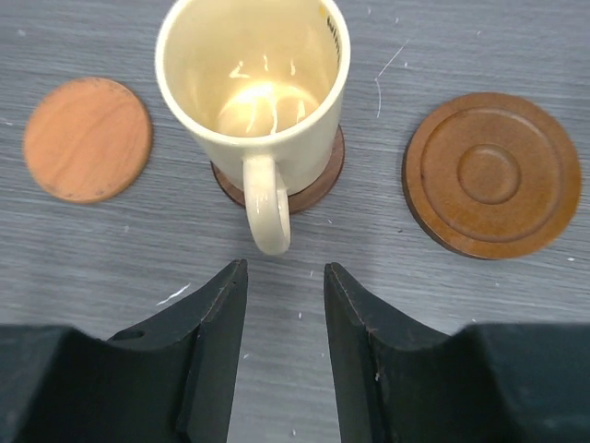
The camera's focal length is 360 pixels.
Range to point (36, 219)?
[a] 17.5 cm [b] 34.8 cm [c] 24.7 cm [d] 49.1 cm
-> c
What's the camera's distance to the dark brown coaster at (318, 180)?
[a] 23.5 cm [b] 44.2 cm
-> a
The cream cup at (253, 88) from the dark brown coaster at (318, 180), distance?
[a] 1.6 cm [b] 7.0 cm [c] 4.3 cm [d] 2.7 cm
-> b
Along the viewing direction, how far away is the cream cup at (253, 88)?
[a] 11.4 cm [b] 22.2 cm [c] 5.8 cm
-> b
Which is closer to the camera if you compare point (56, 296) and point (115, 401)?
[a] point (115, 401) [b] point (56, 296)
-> a
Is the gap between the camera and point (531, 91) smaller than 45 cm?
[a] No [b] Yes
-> b
